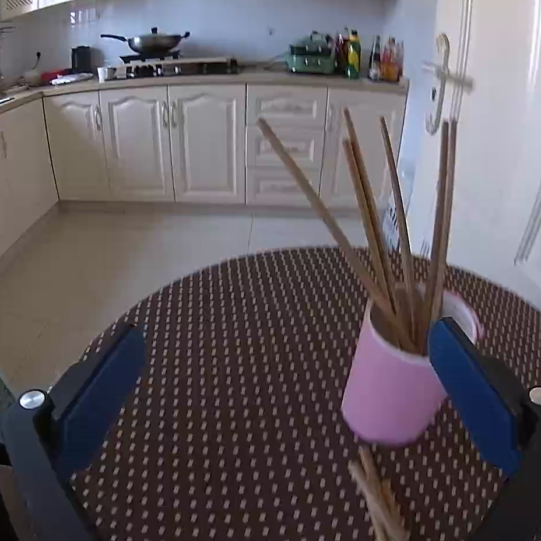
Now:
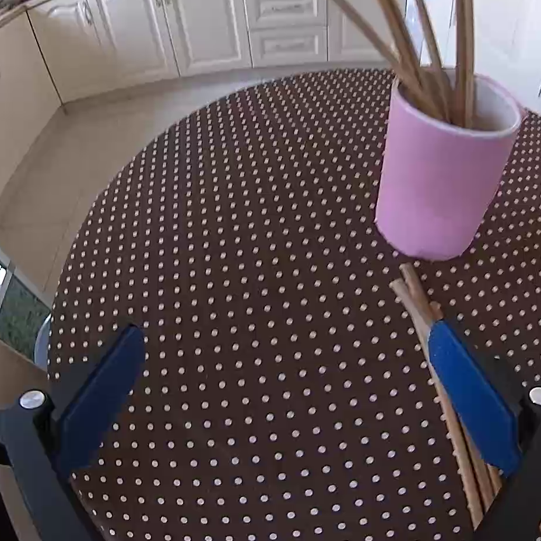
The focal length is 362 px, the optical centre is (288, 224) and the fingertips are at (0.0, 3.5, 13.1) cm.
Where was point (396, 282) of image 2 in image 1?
[352, 464]
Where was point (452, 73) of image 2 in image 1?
[422, 288]
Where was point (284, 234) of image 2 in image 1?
[259, 408]
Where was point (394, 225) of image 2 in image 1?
[356, 416]
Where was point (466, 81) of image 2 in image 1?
[434, 298]
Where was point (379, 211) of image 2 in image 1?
[344, 404]
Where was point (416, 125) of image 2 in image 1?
[381, 349]
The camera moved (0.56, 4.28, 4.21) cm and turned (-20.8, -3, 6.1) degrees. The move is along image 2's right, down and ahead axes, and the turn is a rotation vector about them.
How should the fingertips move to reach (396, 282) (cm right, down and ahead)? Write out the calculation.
Match in image 1: (352, 464)
Lens distortion: too large to triangulate
Depth ~ 20.8 cm
Right of the camera ~ 6.5 cm
Down from the camera ~ 3.5 cm
From the fingertips = (right, down, depth) - fingertips = (6.5, 3.5, 20.8) - (0.0, 3.5, 13.1) = (6.5, 0.0, 7.7) cm
If I closed now, would that point be between the fingertips? no
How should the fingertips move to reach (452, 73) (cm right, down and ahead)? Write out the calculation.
Match in image 1: (422, 288)
Lens distortion: too large to triangulate
Depth ~ 19.8 cm
Right of the camera ~ 10.4 cm
Down from the camera ~ -9.5 cm
From the fingertips = (right, down, depth) - fingertips = (10.4, -9.5, 19.8) - (0.0, 3.5, 13.1) = (10.4, -13.0, 6.7) cm
If I closed now, would that point be between the fingertips? no
